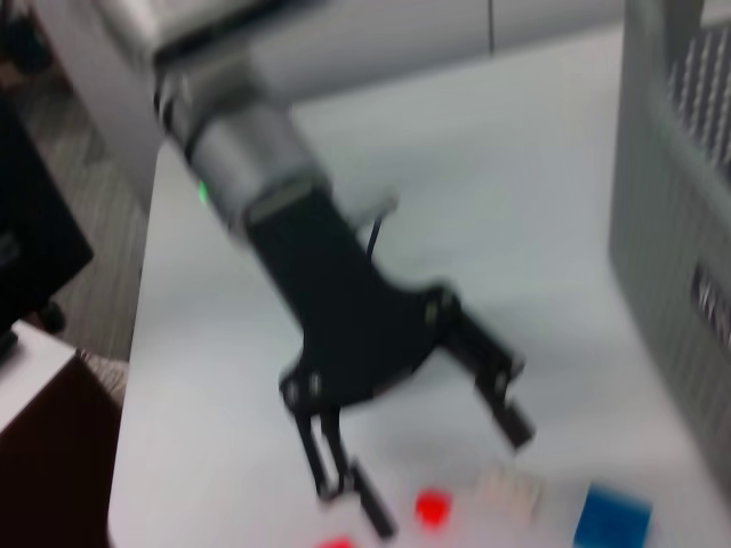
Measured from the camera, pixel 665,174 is 0.325 m away.
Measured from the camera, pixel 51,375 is 0.760 m away.
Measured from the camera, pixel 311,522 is 0.387 m away.
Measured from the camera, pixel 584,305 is 0.446 m away.
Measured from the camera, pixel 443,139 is 0.580 m away.
